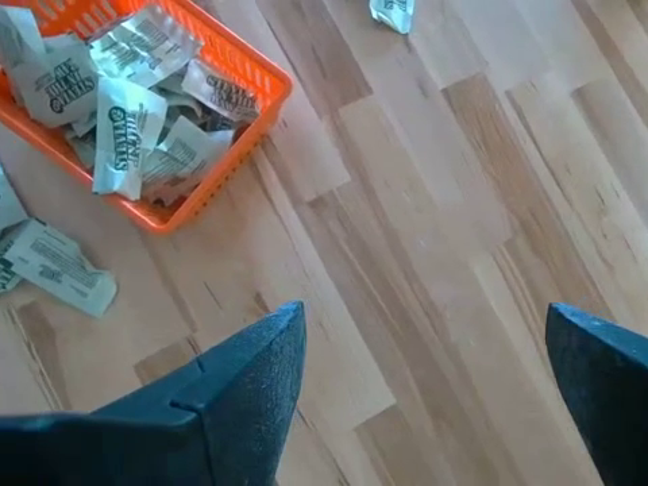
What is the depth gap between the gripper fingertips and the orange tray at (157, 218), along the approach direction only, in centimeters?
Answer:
about 14.5 cm
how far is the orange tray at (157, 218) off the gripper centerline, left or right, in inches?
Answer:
5.7 in left
